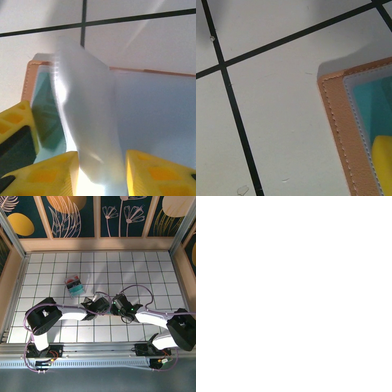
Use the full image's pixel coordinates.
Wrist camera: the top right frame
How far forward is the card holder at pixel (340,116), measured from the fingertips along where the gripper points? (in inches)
0.6 inches.
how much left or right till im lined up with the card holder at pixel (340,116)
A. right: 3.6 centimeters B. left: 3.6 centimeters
A. right: 3.6 centimeters
